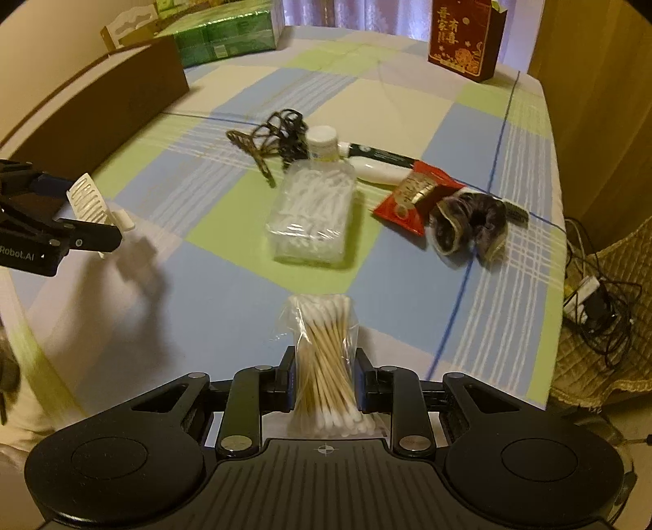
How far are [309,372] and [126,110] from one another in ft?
1.487

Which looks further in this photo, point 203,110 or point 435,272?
point 203,110

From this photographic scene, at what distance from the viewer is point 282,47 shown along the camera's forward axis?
0.473 metres

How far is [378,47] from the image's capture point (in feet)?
1.456

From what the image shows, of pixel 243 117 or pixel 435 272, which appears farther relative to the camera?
pixel 243 117

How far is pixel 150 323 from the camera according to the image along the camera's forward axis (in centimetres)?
20.6

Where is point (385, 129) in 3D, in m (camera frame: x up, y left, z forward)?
(0.171, -0.069, 0.301)

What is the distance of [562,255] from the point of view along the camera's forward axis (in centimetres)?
21.0

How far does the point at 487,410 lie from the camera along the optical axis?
0.070 m

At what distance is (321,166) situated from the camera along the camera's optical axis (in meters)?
0.240

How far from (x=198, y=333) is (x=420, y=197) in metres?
0.187

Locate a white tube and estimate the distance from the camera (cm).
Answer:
(376, 173), 24.9 cm

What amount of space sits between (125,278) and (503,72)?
0.663 m

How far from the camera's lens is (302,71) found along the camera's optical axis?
0.398 meters

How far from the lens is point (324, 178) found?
0.766 ft

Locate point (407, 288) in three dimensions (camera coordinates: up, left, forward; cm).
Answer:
(-0.3, -6.0, 21.1)

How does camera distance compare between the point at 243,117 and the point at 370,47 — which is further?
the point at 370,47

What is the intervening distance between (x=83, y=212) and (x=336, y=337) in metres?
0.206
